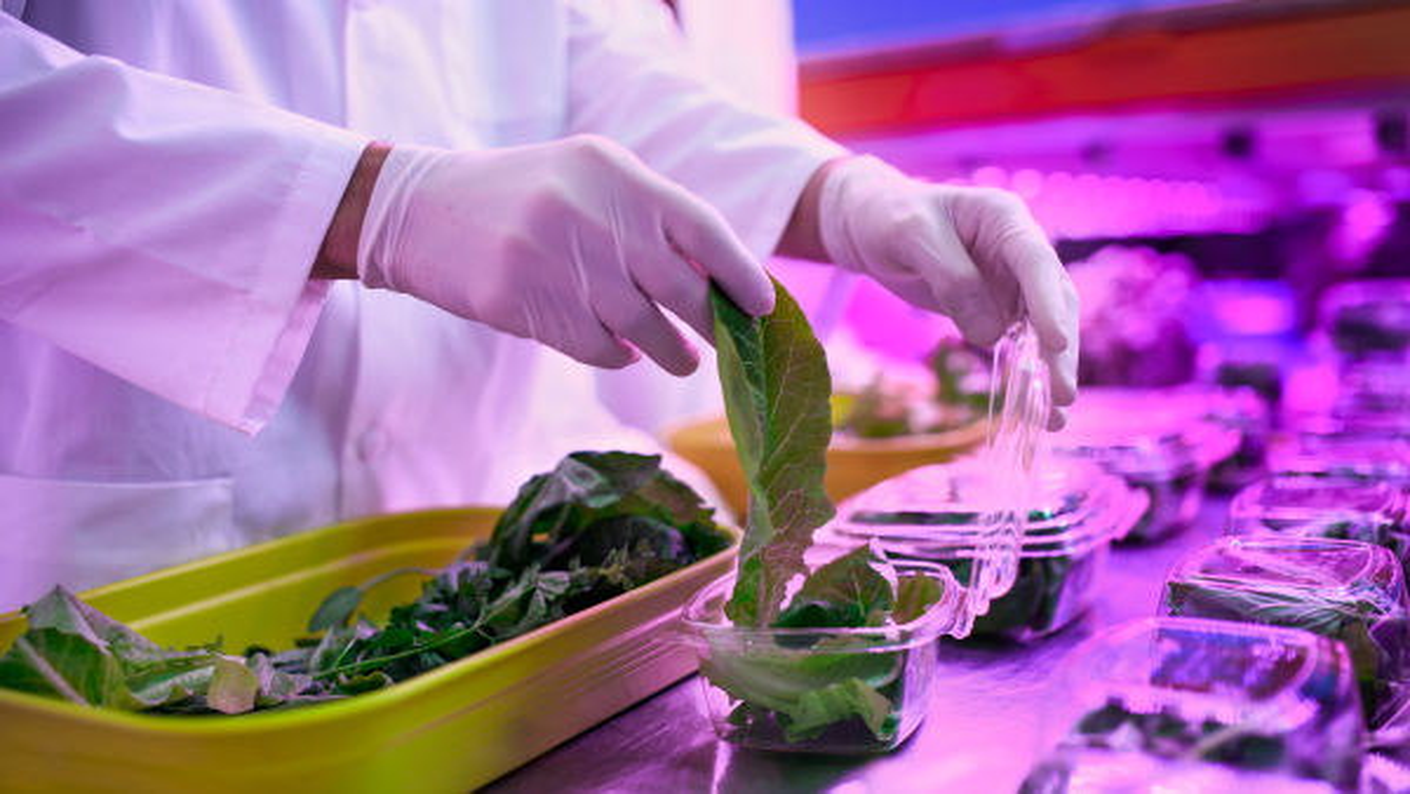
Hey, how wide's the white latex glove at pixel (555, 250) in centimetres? 8.8 centimetres
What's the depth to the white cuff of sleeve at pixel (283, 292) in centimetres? 50.3 centimetres
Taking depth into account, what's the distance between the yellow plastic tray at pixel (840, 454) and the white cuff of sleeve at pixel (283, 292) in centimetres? 42.3 centimetres
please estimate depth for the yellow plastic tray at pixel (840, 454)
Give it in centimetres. 81.1 centimetres
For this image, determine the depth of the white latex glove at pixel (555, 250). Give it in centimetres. 48.3 centimetres
